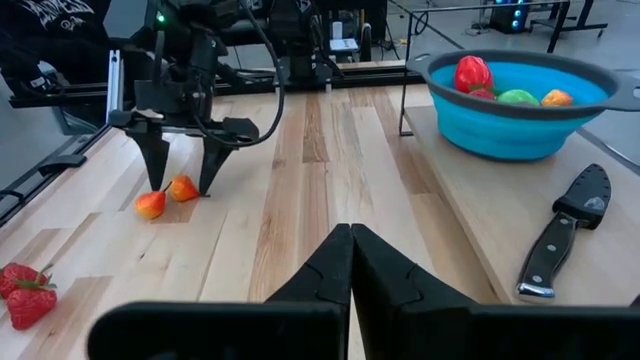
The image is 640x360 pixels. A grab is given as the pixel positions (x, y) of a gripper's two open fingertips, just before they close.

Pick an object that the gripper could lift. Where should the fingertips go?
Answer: [[527, 213], [624, 229]]

